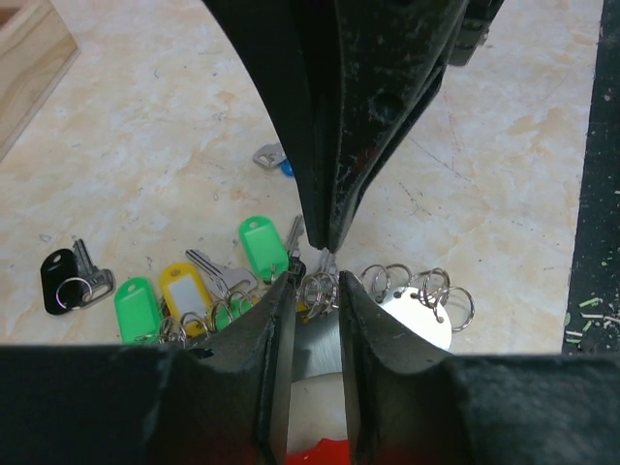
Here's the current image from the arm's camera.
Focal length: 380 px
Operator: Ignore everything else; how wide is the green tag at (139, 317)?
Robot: It measures about 2 centimetres.
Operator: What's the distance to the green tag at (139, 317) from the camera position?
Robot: The depth is 21 centimetres.
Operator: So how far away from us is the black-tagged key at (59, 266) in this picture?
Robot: Close to 23 centimetres.
